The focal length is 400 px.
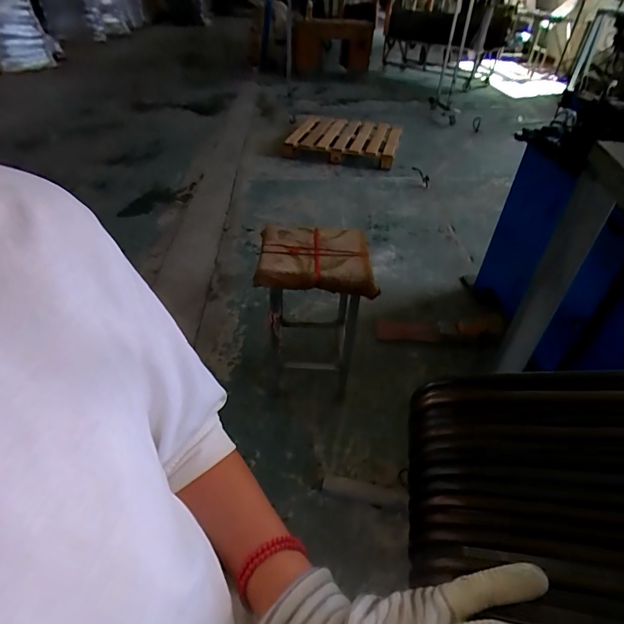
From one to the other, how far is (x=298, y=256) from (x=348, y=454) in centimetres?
73.2

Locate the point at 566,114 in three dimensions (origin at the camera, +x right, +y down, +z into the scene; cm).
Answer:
(114.6, -88.9, 180.5)

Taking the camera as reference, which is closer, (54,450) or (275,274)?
(54,450)

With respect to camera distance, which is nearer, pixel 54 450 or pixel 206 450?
pixel 54 450

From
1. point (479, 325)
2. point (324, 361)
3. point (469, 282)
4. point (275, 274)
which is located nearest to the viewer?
point (275, 274)

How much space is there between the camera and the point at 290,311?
2.106 meters

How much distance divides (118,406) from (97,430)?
0.022 m

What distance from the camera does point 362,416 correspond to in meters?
1.688

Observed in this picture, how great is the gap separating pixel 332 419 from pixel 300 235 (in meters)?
0.794

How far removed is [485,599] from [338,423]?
1.532 meters

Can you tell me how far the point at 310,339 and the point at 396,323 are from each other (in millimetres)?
700

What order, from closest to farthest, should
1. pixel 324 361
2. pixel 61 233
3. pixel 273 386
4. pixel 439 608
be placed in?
pixel 61 233, pixel 439 608, pixel 324 361, pixel 273 386

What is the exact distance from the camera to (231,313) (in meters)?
2.073

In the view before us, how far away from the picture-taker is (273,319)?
141.7 cm

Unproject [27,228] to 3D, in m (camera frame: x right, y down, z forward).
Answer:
(-0.126, -0.037, 0.177)

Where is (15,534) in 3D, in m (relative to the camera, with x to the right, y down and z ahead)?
(-0.106, 0.079, 0.143)

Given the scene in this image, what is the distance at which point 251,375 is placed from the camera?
1.777m

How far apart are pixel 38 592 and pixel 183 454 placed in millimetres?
182

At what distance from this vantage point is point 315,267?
1351 millimetres

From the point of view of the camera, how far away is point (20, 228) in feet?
0.575

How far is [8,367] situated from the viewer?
0.510 ft

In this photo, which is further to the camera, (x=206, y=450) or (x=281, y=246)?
(x=281, y=246)

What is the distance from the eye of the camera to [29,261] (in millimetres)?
173
